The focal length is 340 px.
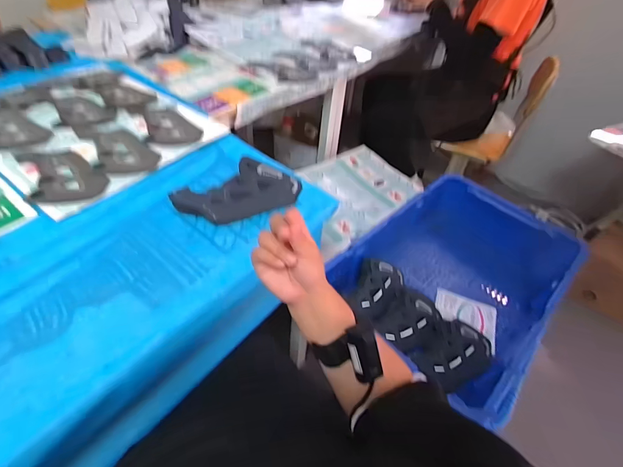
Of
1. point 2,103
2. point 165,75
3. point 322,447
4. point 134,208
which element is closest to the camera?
point 322,447

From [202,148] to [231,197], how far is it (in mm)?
192

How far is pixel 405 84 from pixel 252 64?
880 millimetres

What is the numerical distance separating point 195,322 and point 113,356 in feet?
0.347

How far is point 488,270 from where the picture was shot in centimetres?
115.3

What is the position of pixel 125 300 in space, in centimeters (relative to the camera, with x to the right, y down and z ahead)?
(-25.8, 9.3, 47.1)

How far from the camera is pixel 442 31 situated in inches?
58.95

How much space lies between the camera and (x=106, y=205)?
594 mm

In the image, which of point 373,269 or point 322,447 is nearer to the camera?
point 322,447

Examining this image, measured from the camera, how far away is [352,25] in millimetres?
1448

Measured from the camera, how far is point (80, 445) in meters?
0.413

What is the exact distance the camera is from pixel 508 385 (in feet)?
2.293

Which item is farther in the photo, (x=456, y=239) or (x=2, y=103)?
(x=456, y=239)

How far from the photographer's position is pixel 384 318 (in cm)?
79.8

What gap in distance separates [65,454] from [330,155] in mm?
1280

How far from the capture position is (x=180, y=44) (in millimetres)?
1173

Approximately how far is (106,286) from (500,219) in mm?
1059

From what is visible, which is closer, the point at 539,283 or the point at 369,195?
the point at 539,283

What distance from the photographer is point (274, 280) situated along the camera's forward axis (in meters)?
0.394

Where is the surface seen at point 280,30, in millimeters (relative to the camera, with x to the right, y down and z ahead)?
(-119, -785, 1315)

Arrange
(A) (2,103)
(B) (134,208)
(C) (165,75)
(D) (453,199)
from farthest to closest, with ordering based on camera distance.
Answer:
(D) (453,199) > (C) (165,75) > (A) (2,103) > (B) (134,208)

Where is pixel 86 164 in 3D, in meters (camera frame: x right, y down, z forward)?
(-0.434, -0.133, 0.656)

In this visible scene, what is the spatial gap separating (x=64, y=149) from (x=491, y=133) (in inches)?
63.88
